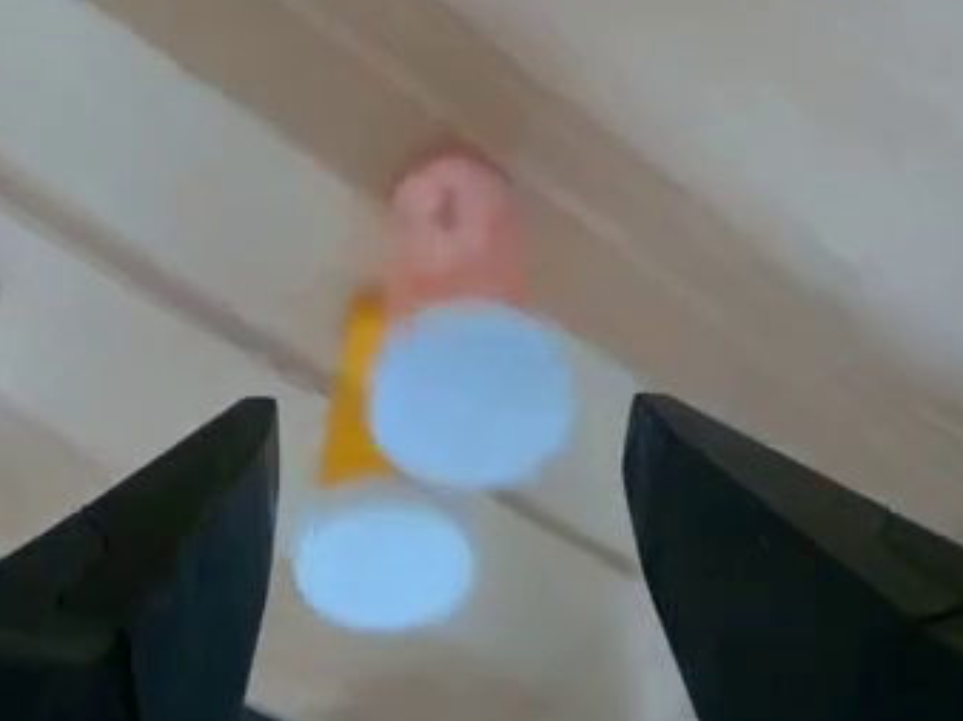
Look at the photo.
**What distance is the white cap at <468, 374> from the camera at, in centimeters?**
Estimated at 13.6 cm.

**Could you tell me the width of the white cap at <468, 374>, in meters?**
The white cap at <468, 374>: about 0.029 m.

